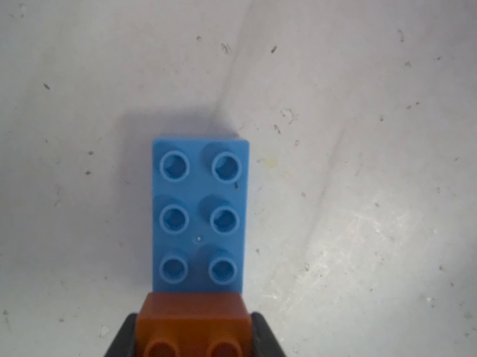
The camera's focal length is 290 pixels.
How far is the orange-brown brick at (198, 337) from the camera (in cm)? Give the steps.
True size ≈ 3.1 cm
Endpoints: (135, 337), (250, 337)
Size in pixels = 250 - 135 = 115 px
Depth = focal length · true size / size in pixels = 290 · 3.1 / 115 = 7.8 cm
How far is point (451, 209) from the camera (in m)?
0.117
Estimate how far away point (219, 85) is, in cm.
11.0
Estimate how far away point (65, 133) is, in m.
0.113
